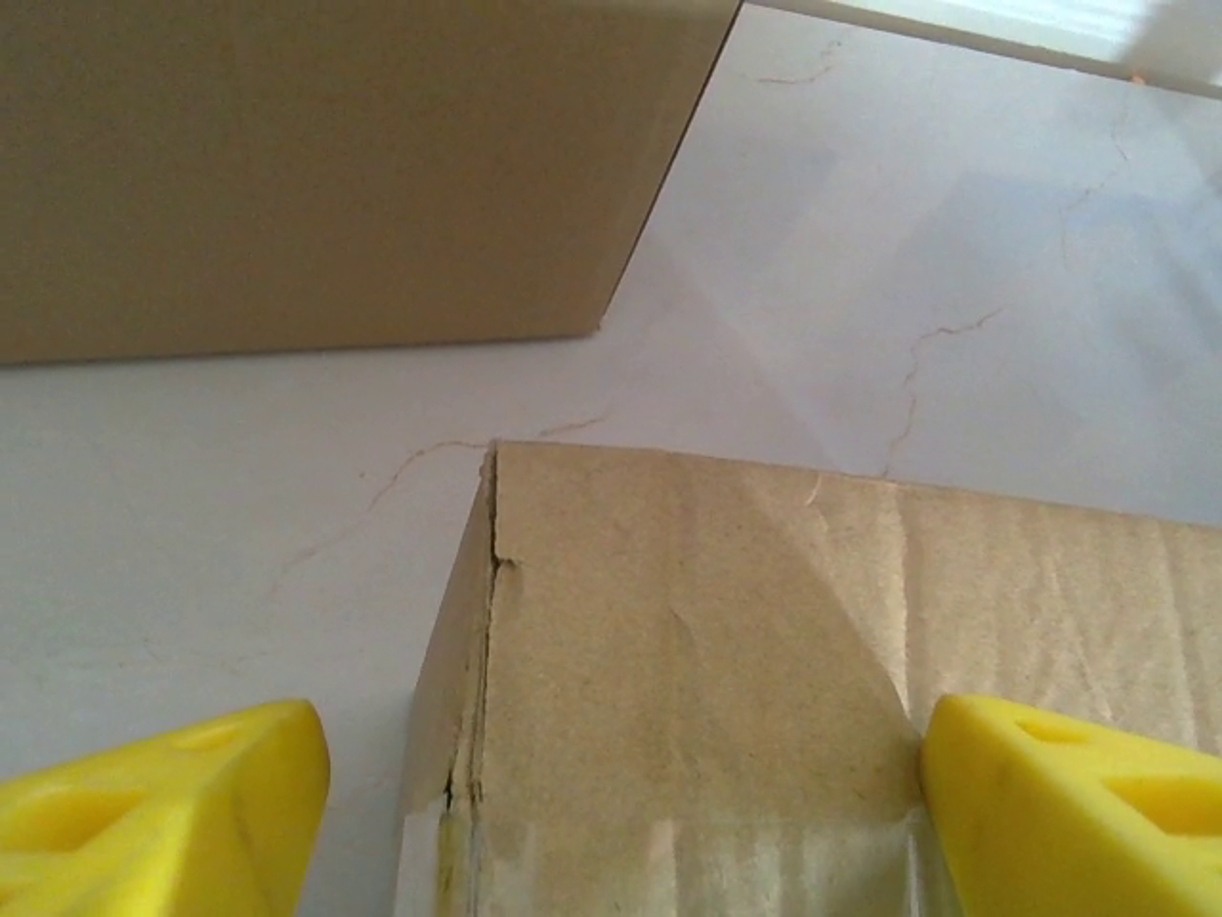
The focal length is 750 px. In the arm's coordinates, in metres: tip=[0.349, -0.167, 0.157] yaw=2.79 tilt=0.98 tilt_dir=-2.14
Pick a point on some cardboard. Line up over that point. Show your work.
Cardboard: pixel (694, 658)
Going straight down, the gripper lands at: (624, 737)
Offset right in the image ≈ 0.005 m
Offset up in the image ≈ 0.008 m
Image right, in the arm's axes = (cos(yaw), sin(yaw)) = (cos(2.79), sin(2.79)) = (-0.939, 0.344)
Image up, in the arm's axes = (-sin(yaw), cos(yaw)) = (-0.344, -0.939)
Move = offset right × image right + offset up × image up = 0.005 × (-0.939, 0.344) + 0.008 × (-0.344, -0.939) = (-0.007, -0.006) m
Goal = tip + move = (0.349, -0.167) + (-0.007, -0.006) = (0.342, -0.173) m
Length of the move = √((-0.007)² + (-0.006)²) = 0.009 m
Lined up to begin with (within 0.02 m)? 0.009 < 0.02, so yes
